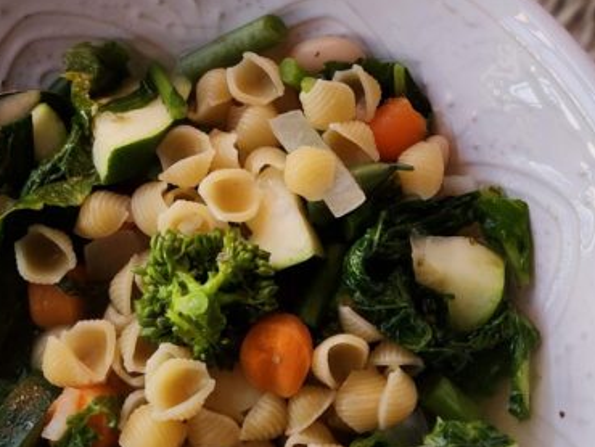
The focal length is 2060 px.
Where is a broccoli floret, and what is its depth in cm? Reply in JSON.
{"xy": [205, 290], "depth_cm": 56.5}
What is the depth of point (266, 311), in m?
0.579
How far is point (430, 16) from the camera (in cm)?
60.9
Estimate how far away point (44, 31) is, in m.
0.619
